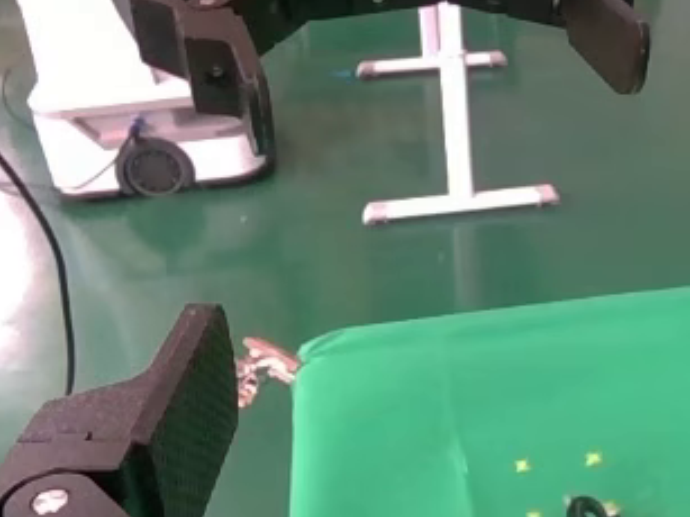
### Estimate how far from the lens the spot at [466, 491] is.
About 77 cm

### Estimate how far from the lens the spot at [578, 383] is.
About 86 cm

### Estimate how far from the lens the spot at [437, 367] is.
About 90 cm

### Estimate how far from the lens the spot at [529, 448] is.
About 80 cm

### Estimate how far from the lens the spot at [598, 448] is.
About 79 cm

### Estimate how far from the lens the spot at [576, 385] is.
About 86 cm

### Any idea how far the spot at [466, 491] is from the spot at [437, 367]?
About 16 cm

